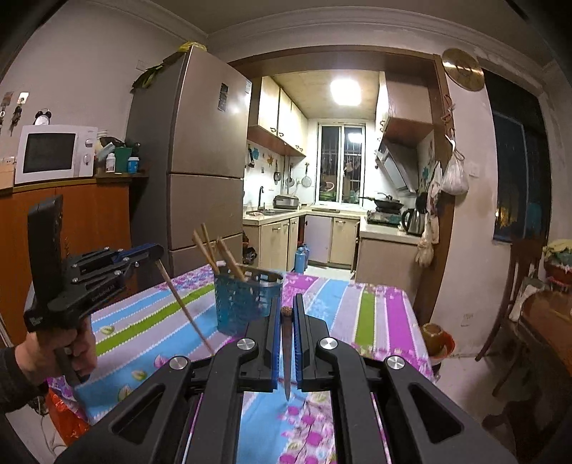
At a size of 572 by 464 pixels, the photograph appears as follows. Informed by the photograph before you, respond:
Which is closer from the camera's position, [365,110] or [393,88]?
[393,88]

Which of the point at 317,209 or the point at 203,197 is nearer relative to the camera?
the point at 203,197

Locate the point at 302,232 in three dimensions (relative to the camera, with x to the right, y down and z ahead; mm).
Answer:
(261, -152, 3157)

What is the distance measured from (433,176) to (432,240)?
411 mm

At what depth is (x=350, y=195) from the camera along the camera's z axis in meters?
3.401

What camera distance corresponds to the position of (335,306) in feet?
1.867

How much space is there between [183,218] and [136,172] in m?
0.351

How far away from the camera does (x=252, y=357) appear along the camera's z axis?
0.225ft

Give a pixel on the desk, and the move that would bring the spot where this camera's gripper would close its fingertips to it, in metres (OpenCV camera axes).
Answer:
(150, 321), offset (-0.319, 0.151, 0.300)

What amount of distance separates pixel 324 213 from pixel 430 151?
5.865 ft

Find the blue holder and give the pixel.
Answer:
[247,303]

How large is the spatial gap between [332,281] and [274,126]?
1950 millimetres

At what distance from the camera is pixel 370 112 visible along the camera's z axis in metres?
2.609

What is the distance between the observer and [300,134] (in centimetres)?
294.5

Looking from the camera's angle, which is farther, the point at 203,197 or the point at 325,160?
the point at 325,160

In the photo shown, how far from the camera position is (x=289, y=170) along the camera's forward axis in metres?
3.476

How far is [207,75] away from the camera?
83.8 cm

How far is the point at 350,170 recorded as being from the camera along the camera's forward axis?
331.9 cm

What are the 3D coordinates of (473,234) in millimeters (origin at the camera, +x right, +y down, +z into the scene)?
(1166, -52, 984)
